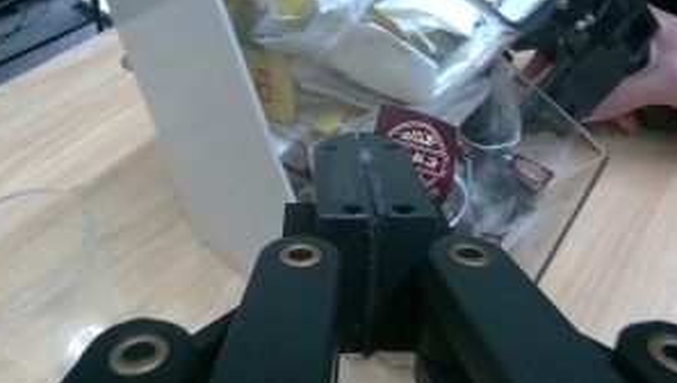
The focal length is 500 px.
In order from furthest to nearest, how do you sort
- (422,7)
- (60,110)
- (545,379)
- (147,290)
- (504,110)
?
(60,110) > (147,290) > (504,110) > (422,7) > (545,379)

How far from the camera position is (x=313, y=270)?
0.071 m

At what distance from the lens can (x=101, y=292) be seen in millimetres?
224

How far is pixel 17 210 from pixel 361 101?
181 millimetres

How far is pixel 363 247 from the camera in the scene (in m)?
0.084

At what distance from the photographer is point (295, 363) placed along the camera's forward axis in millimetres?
55

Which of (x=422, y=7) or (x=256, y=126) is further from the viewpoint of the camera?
(x=256, y=126)

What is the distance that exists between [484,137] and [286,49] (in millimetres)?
125

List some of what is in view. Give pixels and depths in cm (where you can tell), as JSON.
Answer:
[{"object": "white dispenser box", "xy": [169, 80], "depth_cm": 20.3}, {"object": "clear plastic cup", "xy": [10, 267]}, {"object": "dark red sachet", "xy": [420, 142]}]

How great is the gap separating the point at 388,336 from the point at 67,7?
2.131 meters

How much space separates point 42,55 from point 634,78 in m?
1.759

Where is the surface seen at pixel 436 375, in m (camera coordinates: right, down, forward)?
(0.015, 0.028, 0.079)

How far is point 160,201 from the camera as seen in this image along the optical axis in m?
0.342

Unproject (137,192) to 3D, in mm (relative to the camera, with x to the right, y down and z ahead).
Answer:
(-144, 1, 348)

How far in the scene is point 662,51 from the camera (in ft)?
0.986

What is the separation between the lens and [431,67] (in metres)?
0.145

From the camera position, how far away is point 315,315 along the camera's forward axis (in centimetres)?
6.2

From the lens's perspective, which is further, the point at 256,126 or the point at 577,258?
the point at 577,258
